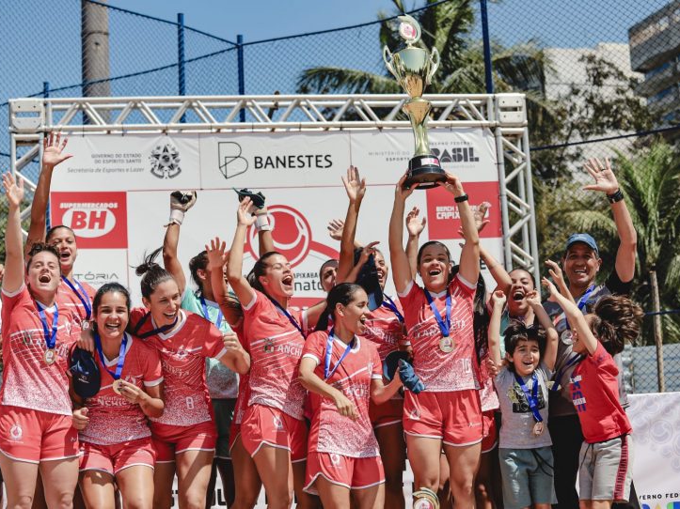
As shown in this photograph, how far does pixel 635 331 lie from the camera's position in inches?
201

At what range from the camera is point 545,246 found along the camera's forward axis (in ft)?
63.6

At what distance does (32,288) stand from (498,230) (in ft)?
16.1

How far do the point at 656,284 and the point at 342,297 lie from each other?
533 inches

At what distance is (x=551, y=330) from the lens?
5346mm

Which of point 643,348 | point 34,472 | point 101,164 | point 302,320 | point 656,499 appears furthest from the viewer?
point 643,348

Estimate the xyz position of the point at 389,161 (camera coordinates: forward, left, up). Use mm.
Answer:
(8556, -500, 930)

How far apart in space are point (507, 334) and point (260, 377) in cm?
160

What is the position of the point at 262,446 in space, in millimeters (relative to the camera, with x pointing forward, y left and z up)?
(4851, 439, -1095)

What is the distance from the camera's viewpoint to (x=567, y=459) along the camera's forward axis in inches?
207

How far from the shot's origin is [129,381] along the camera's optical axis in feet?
15.8

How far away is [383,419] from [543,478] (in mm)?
1041

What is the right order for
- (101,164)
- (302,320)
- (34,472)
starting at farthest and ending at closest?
(101,164) > (302,320) > (34,472)

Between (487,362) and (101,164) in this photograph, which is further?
(101,164)

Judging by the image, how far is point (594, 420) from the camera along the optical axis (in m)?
4.92

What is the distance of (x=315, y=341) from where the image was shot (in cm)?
500

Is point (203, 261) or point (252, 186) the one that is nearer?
point (203, 261)

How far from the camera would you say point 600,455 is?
16.0 feet

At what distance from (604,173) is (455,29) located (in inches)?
548

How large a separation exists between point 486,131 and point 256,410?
469 cm

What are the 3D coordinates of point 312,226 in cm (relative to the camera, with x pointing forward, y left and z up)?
(842, 27, 27)

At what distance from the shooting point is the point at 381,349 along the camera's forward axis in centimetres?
550
